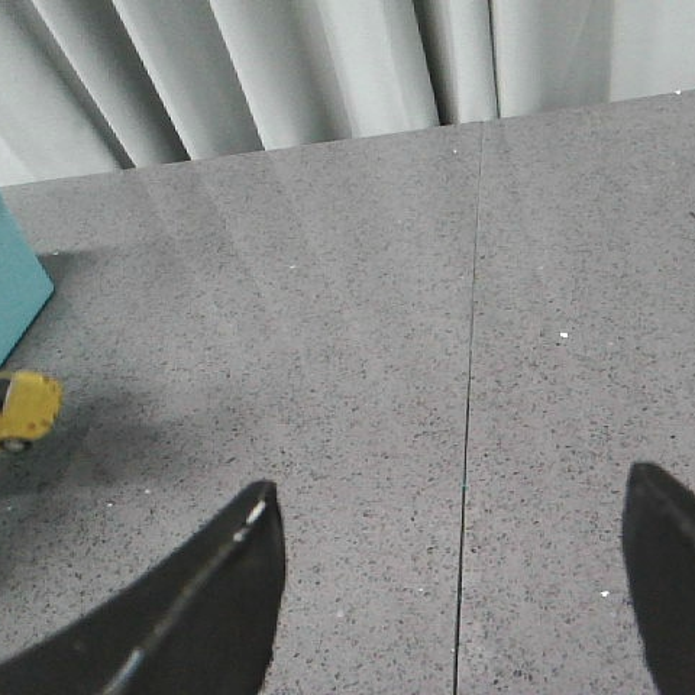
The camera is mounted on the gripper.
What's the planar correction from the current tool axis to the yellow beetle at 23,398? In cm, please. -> left by 25.1 cm and down by 11.4 cm
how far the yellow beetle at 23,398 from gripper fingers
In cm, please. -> 39.2 cm
